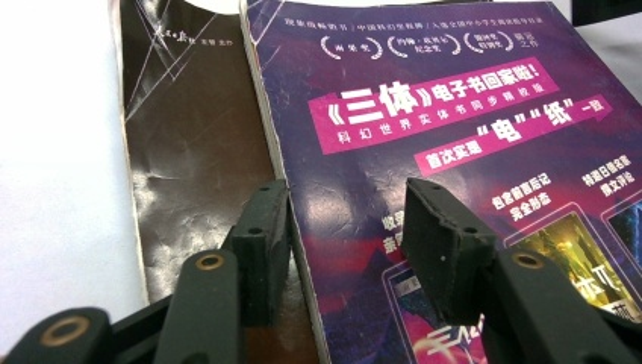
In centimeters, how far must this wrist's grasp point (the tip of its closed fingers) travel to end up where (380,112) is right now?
3.8

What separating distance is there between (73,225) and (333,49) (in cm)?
11.6

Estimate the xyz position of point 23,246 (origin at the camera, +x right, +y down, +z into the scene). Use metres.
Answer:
(-0.094, 0.020, 0.103)

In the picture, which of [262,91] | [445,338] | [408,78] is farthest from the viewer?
[408,78]

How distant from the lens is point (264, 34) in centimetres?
12.8

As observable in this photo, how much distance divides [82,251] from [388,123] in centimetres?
11.2

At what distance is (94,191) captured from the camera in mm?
115

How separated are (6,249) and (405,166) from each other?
130 mm

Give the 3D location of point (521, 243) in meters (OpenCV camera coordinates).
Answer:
(0.065, 0.020, 0.106)

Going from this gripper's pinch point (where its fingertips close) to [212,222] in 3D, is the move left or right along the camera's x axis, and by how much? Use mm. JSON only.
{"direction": "left", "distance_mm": 47}

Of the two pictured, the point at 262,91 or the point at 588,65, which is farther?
the point at 588,65

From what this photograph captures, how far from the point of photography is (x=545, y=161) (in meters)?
0.132

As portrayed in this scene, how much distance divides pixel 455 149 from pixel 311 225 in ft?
0.214

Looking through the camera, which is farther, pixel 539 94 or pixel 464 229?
pixel 539 94

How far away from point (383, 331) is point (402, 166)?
5.3 centimetres

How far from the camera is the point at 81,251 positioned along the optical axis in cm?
10.5

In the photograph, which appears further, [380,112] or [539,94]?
[539,94]

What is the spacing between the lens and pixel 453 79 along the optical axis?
0.492 ft

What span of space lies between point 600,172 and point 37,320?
0.208 meters

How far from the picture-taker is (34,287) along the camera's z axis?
0.321 ft

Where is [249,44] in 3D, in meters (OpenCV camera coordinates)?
(-0.029, -0.055, 0.132)

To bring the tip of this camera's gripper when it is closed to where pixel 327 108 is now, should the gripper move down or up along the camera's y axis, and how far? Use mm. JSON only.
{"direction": "up", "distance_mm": 34}

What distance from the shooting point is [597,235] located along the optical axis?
11.7 centimetres

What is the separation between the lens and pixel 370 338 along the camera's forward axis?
85mm

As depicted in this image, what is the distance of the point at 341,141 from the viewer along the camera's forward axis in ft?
0.364

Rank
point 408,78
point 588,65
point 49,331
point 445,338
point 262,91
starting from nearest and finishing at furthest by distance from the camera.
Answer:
1. point 49,331
2. point 445,338
3. point 262,91
4. point 408,78
5. point 588,65

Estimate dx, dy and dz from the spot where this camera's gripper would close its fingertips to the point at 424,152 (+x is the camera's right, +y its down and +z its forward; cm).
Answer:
(2.8, -1.8, 0.4)
